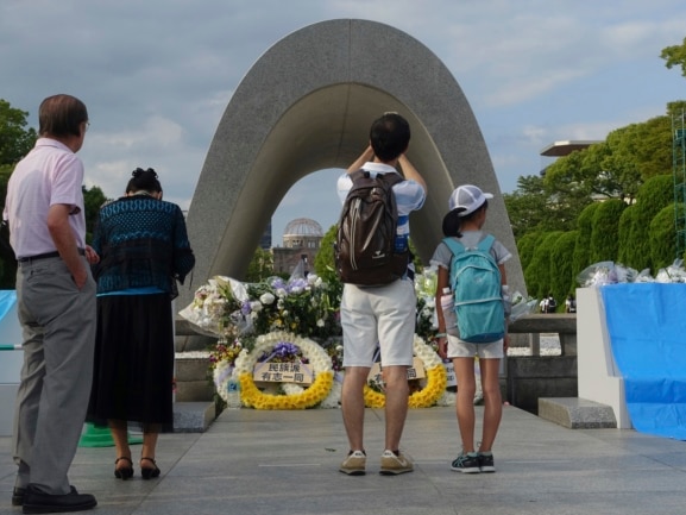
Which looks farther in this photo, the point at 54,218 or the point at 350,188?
the point at 350,188

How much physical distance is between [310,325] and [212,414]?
1.47 metres

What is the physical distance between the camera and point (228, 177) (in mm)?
11879

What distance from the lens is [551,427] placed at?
7.74 metres

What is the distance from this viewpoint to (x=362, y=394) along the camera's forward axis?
550 cm

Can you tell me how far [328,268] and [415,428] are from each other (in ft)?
8.47

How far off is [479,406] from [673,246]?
31660mm

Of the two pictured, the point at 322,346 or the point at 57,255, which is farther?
the point at 322,346

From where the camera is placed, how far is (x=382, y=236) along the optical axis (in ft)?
17.4

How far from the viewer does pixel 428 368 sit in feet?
30.8

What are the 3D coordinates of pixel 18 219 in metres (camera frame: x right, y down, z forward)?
(-1.40, -0.16, 4.58)

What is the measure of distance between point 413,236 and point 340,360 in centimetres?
1035

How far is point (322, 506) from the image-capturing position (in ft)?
14.8

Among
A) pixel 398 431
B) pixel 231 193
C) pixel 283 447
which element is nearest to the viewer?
pixel 398 431

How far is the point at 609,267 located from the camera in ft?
29.5

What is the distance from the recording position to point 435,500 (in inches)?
182

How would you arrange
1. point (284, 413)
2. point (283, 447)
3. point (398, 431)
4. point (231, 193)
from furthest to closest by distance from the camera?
point (231, 193) > point (284, 413) > point (283, 447) > point (398, 431)

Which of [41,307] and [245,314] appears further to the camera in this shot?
[245,314]

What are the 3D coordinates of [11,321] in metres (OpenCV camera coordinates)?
(-2.91, 0.56, 9.30)

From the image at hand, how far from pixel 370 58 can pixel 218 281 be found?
3879 mm

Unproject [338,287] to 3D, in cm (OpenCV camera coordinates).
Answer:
(-4, 28, 978)

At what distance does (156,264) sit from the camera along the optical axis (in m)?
5.55

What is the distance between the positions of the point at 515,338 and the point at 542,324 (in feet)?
10.5
